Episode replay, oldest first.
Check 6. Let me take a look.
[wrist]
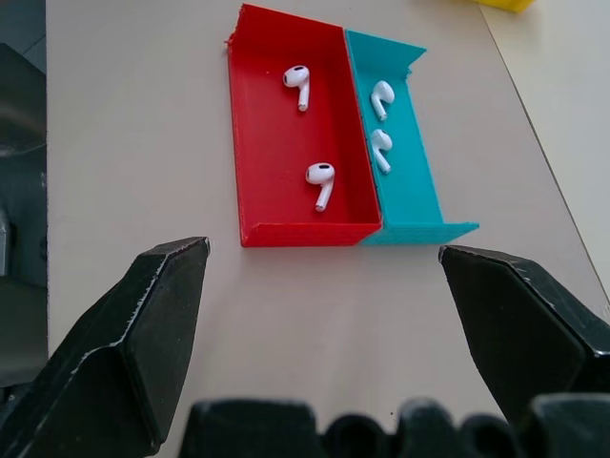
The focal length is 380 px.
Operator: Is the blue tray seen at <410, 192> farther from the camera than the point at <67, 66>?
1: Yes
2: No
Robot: 1: Yes
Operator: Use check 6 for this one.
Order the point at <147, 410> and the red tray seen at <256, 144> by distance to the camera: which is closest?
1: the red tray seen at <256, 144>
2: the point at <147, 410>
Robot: 2: the point at <147, 410>
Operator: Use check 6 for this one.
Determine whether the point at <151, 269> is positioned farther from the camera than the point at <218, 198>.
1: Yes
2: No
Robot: 2: No
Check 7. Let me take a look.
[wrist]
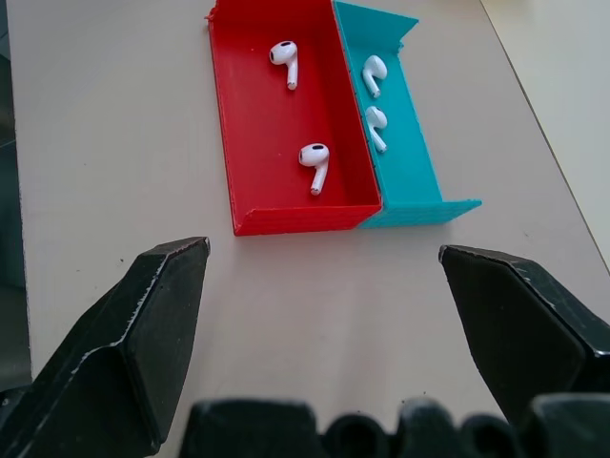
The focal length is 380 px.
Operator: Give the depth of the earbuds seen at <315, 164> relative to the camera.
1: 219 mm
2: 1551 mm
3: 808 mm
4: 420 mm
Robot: 1: 219 mm
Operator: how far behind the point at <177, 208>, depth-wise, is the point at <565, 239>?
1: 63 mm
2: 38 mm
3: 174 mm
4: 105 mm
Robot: 4: 105 mm
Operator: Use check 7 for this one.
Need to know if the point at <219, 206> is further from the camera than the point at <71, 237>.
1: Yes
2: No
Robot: 1: Yes
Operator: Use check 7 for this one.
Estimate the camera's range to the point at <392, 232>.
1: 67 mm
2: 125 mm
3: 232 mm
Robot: 3: 232 mm
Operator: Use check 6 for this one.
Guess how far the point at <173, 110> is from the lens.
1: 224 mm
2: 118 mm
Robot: 1: 224 mm
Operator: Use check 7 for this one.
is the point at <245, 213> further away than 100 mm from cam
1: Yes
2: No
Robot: 1: Yes
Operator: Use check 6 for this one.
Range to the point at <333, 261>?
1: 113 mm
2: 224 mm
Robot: 2: 224 mm
